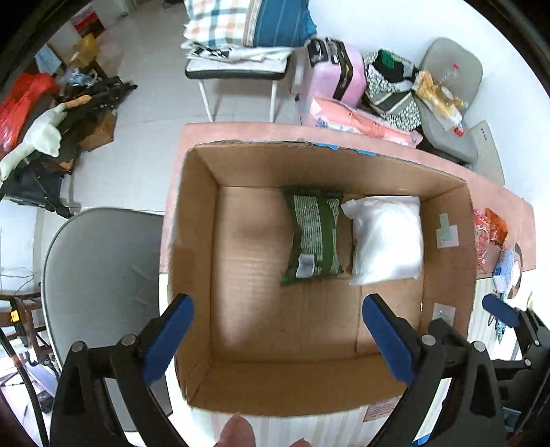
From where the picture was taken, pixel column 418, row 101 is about 26.4 in away.
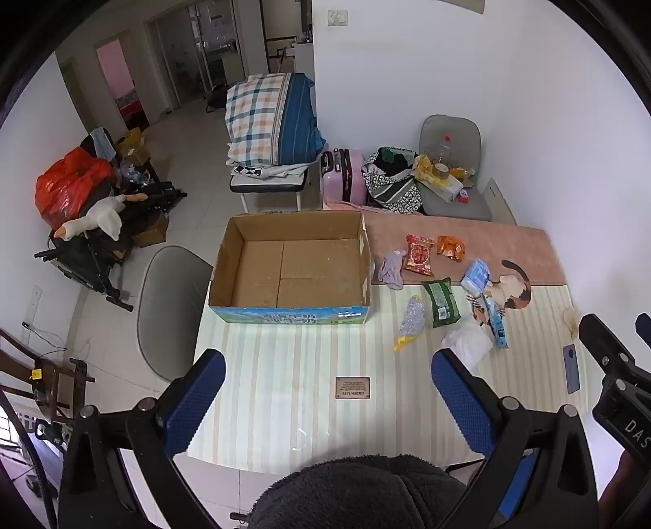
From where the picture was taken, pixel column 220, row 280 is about 21.5 in away.
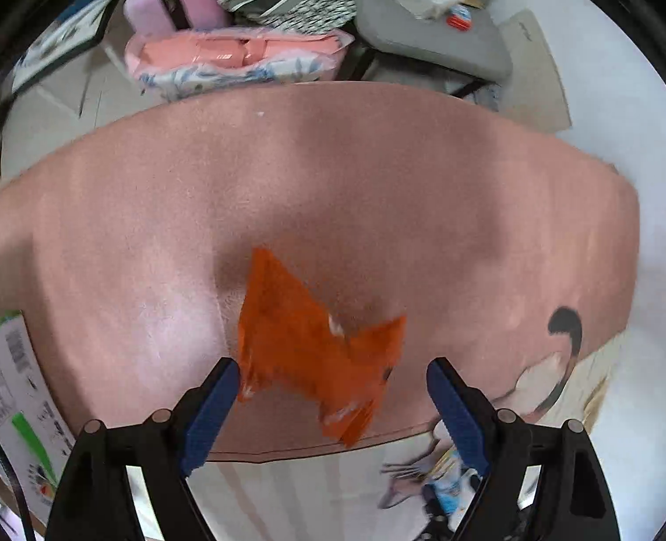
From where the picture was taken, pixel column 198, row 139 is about 4.7 in away.
